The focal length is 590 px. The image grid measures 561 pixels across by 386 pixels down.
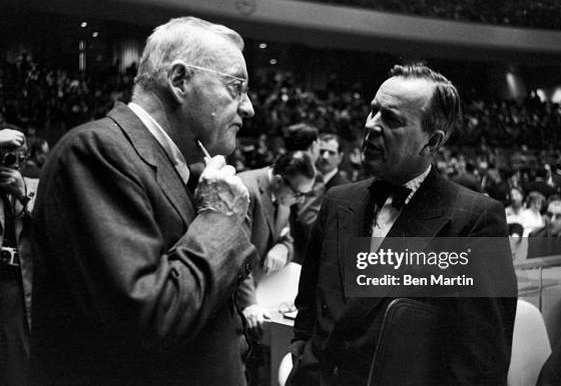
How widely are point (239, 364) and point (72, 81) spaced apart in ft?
4.35

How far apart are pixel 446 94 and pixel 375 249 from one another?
16.4 inches

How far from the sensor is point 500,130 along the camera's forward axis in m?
1.77

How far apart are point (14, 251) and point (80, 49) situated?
2.49 feet

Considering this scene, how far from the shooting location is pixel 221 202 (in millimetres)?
1001

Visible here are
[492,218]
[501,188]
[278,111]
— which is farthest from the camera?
[278,111]

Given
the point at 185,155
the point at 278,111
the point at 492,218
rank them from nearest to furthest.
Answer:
1. the point at 185,155
2. the point at 492,218
3. the point at 278,111

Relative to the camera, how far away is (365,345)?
1.38 m

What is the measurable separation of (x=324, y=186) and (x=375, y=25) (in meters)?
0.59

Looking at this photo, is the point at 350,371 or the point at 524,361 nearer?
the point at 350,371

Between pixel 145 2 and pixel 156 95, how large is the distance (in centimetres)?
95

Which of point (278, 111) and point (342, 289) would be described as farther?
point (278, 111)

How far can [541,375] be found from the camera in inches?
66.8

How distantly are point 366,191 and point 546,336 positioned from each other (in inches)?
31.6

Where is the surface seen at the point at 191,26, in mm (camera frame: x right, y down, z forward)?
(-163, -307, 1090)

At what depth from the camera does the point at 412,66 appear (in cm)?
148

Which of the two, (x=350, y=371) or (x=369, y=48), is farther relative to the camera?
(x=369, y=48)

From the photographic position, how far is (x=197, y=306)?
2.98ft

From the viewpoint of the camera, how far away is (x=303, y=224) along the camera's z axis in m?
2.35

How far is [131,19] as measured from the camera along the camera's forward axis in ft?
6.03

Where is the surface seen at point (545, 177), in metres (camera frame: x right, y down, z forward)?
(0.83, -0.05, 1.83)

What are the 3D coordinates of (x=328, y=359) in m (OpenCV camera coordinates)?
(0.11, 0.40, 1.42)

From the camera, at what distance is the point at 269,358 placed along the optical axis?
2416mm
